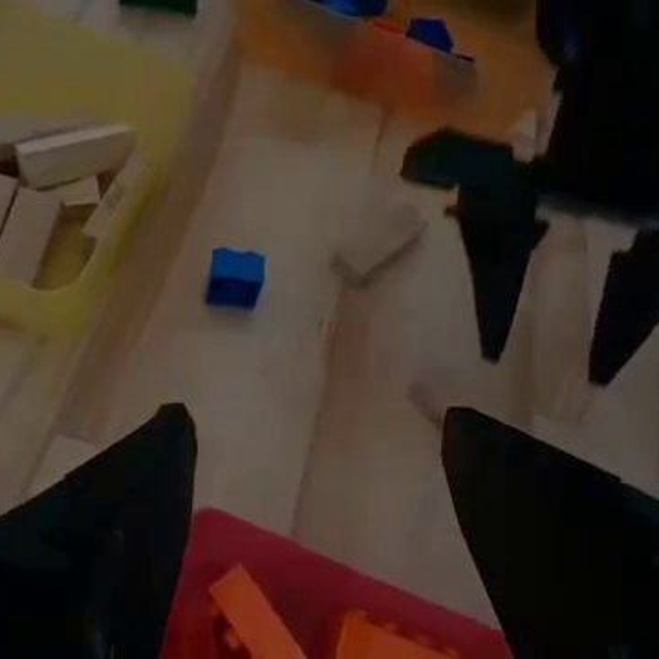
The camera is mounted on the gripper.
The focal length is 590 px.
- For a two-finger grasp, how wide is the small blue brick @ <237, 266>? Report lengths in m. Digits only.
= 0.031
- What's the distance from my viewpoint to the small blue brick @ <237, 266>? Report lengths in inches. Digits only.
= 13.7
